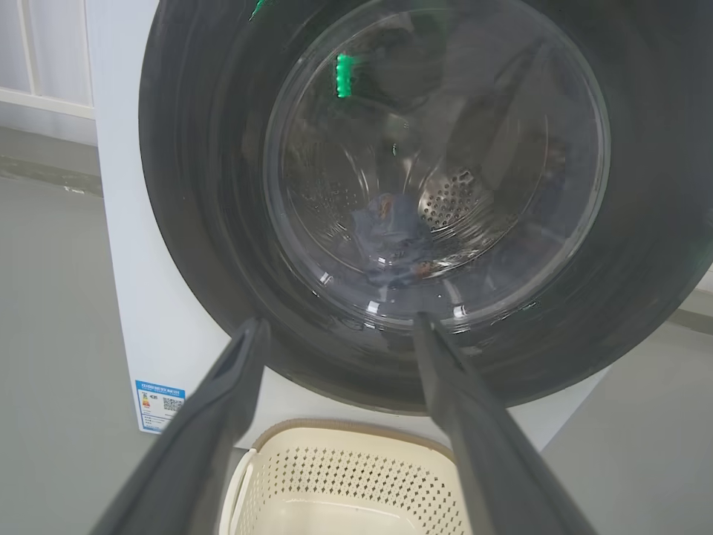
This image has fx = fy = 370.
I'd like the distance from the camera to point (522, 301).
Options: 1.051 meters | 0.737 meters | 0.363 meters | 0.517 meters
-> 0.363 meters
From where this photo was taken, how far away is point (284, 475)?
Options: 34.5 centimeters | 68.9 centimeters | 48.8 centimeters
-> 48.8 centimeters
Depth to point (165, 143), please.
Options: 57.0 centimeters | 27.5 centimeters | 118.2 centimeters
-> 27.5 centimeters
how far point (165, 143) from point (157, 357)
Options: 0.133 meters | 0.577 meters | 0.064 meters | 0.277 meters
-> 0.277 meters
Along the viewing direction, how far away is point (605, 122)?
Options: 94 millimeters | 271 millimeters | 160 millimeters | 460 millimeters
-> 271 millimeters
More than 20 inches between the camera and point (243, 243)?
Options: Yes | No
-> No
